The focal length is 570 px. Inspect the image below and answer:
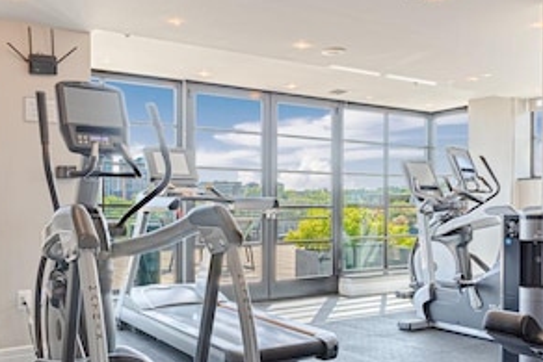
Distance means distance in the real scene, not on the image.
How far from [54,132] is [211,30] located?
5.04 ft

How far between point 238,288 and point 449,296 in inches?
145

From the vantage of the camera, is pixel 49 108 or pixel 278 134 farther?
pixel 278 134

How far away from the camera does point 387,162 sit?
9.14 m

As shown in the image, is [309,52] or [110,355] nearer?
[110,355]

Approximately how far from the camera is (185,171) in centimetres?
494

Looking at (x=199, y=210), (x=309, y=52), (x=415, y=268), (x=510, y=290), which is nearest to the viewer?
(x=199, y=210)

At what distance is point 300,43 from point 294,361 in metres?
2.80

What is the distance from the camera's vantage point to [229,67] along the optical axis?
20.7ft

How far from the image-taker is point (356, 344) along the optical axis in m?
5.24

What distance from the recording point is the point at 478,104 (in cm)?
848

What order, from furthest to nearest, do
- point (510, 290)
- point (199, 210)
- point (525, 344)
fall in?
point (510, 290)
point (199, 210)
point (525, 344)

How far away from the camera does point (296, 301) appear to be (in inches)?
294

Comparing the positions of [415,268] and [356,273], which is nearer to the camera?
[415,268]

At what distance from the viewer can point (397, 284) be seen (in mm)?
8569

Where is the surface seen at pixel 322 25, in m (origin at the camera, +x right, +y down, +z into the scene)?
(0.40, -1.26, 4.77)

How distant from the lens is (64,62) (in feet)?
14.8

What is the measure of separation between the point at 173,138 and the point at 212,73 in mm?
914

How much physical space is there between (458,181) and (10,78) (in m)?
4.72

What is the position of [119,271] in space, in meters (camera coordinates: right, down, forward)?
(-1.81, 1.08, 6.58)

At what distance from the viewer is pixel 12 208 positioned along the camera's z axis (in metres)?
4.24

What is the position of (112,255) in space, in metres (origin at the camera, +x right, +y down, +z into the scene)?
(-0.85, 0.40, 2.94)

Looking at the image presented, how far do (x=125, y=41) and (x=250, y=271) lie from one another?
11.4ft
